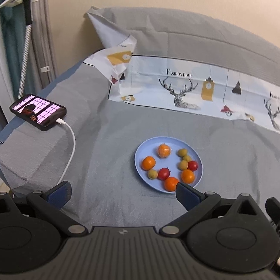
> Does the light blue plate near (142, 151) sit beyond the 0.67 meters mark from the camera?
Nope
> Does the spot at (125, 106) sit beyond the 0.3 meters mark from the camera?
Yep
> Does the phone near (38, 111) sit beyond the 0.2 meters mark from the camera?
Yep
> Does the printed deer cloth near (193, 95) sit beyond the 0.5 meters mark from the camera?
Yep
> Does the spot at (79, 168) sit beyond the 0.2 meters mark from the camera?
Yep
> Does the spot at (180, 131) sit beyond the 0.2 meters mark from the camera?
Yep
